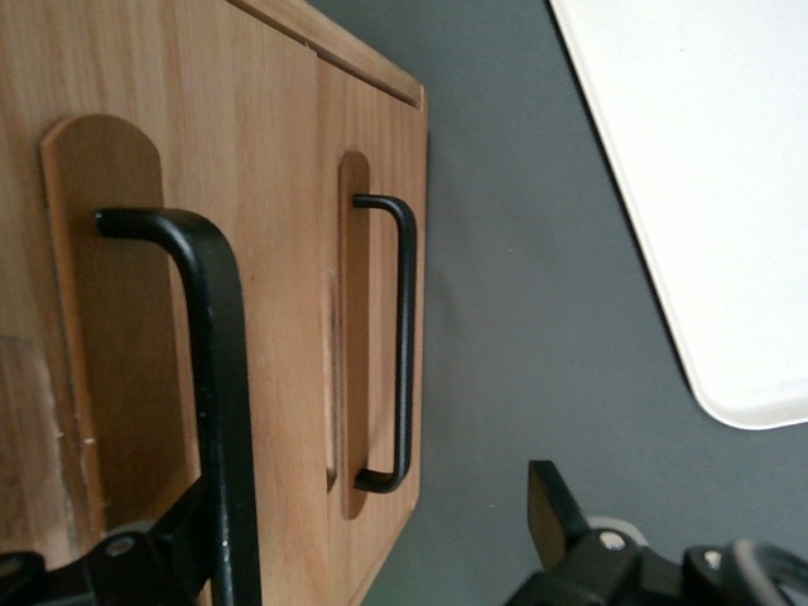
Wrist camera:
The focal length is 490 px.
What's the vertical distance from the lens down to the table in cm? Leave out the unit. 36.3
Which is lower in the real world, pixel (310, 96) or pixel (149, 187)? pixel (310, 96)
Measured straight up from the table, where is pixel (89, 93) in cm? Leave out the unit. 27.1
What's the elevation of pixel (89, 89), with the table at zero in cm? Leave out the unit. 27.1
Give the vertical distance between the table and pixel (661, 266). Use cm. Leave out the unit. 0.0
